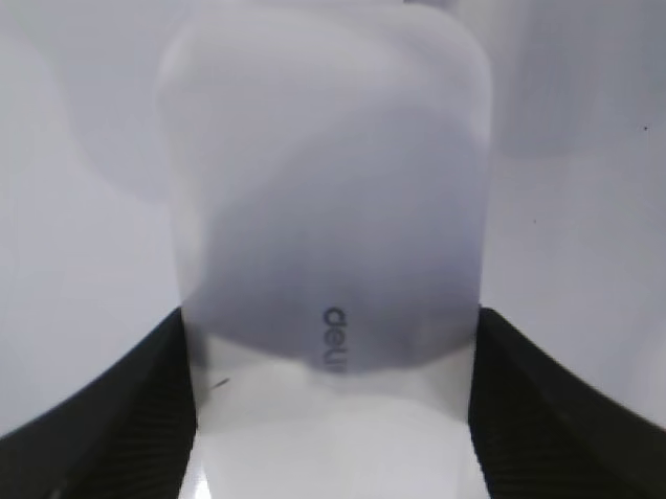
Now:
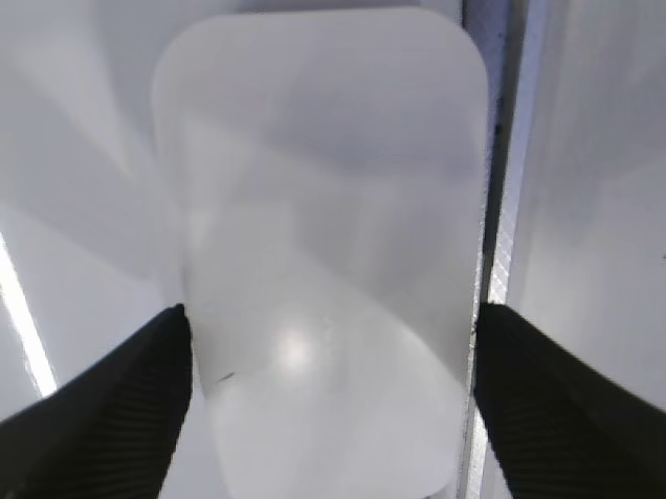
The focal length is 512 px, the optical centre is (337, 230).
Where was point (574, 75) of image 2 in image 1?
[465, 116]
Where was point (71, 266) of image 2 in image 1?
[182, 213]
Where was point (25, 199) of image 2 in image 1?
[166, 168]
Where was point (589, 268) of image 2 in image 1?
[492, 233]
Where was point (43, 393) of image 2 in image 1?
[142, 309]
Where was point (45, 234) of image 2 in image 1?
[172, 191]
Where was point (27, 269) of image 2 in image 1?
[156, 213]
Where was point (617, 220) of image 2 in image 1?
[503, 201]
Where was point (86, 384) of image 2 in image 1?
on the gripper
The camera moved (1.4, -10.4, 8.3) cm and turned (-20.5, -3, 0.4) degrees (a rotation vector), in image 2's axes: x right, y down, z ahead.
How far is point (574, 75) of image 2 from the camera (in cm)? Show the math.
Same point in image 1: (465, 116)
Lens distortion: small
Without the rotation = (465, 116) rotated by (20.5, 3, -0.4) degrees = (517, -108)
Disparity in y = -108 - 75 = -183 px
Pixels from centre = -108 - 230 = -338 px
Depth = (focal length * move down - pixels from centre * move ahead) / disparity = (512 * (-10.4) - (-338) * 8.3) / (-183) = (-5324.8 - (-2805.4)) / (-183) = -2519.4 / (-183) = 13.8 cm
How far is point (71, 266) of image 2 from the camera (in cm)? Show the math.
Same point in image 1: (182, 213)
Lens distortion: small
Without the rotation = (182, 213) rotated by (20.5, 3, -0.4) degrees = (199, 22)
Disparity in y = 22 - 266 = -244 px
Pixels from centre = 22 - 230 = -208 px
Depth = (focal length * move down - pixels from centre * move ahead) / disparity = (512 * (-10.4) - (-208) * 8.3) / (-244) = (-5324.8 - (-1726.4)) / (-244) = -3598.4 / (-244) = 14.7 cm
